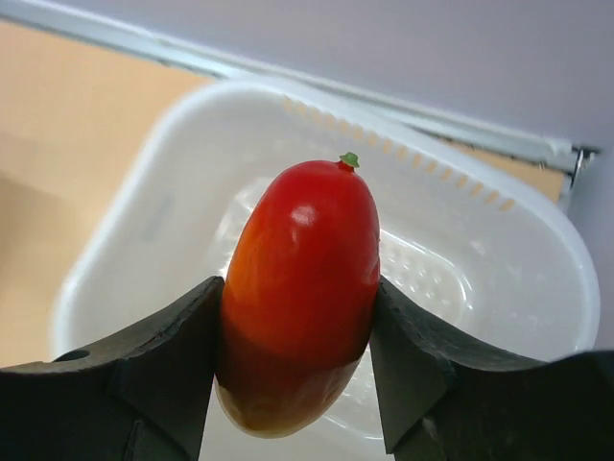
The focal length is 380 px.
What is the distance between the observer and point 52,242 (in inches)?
16.60

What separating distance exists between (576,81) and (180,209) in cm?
35.9

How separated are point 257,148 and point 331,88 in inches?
5.41

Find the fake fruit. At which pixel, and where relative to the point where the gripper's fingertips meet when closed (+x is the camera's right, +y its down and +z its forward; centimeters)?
[299, 288], offset (0.3, -0.4, -4.6)

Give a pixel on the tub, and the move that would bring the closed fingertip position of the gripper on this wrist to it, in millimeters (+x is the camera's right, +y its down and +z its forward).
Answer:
(480, 240), offset (146, -12, 155)

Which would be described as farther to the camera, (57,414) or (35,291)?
(35,291)

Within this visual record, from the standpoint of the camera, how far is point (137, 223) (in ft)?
0.999

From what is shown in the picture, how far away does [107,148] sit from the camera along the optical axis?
17.21 inches

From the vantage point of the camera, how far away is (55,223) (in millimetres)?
425

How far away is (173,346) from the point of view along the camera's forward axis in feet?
0.286

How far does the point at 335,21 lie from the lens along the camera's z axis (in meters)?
0.339

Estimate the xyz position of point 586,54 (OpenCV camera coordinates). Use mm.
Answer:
(213, -135, 280)

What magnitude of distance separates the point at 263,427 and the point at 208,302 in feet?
0.154

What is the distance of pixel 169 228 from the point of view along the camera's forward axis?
0.340 metres

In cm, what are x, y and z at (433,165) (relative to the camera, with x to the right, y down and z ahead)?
(8.7, -4.6, 26.1)

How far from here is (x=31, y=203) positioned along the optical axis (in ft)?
1.413

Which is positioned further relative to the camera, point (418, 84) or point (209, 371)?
point (418, 84)

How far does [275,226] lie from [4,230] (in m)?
0.471

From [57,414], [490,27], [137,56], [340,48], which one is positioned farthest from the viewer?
[137,56]
